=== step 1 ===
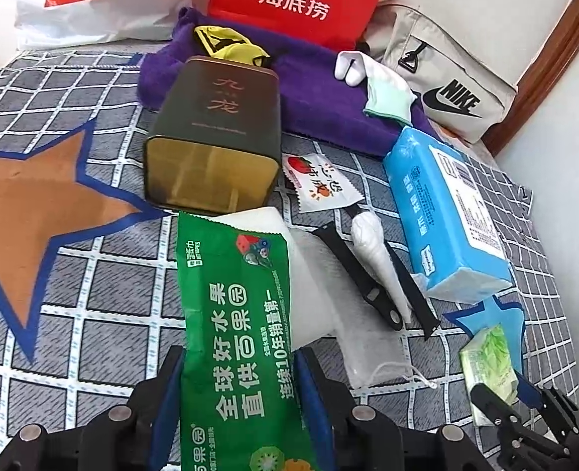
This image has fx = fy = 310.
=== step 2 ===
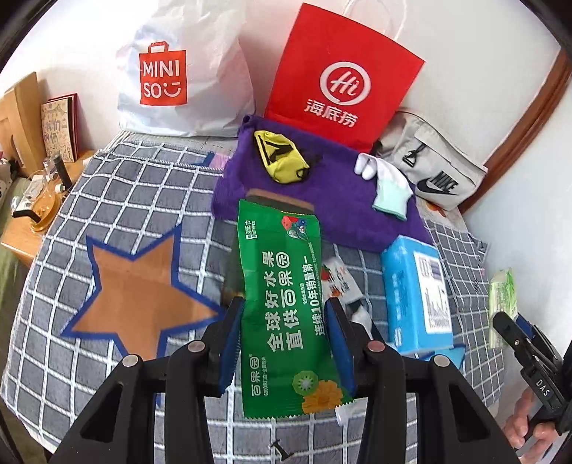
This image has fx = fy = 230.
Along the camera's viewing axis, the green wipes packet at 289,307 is 0.11 m out.
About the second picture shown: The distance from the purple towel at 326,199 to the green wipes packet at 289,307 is 0.27 m.
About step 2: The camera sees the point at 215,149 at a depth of 0.35 m.
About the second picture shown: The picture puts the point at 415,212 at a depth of 0.39 m.
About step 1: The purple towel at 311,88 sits 0.36 m from the camera.
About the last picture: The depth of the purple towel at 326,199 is 0.36 m.
